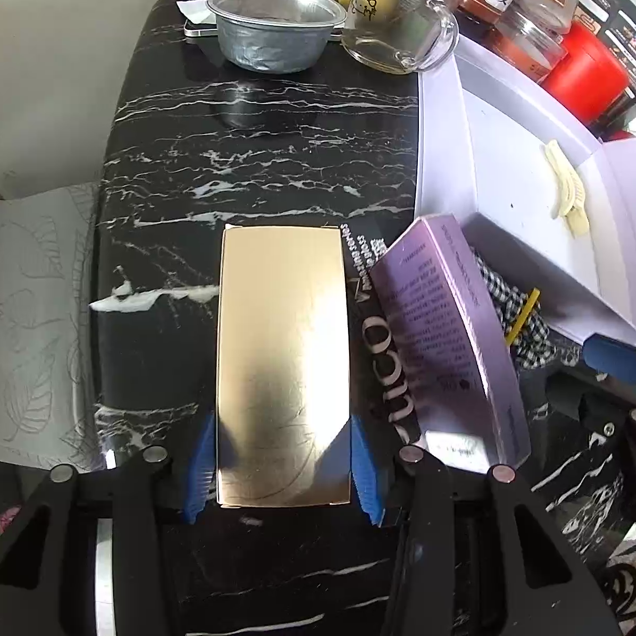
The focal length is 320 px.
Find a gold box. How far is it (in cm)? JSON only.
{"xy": [281, 338], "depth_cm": 10.6}
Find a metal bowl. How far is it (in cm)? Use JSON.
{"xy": [273, 43], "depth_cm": 15.5}
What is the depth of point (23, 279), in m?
0.401
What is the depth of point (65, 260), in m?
0.424
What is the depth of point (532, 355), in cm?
13.7
